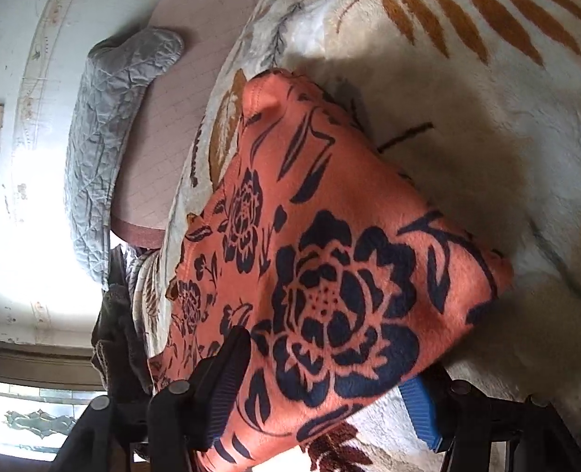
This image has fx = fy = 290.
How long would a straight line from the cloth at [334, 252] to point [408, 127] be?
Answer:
72 millimetres
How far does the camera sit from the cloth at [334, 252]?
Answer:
95 millimetres
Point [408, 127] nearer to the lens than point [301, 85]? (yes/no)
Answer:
Yes
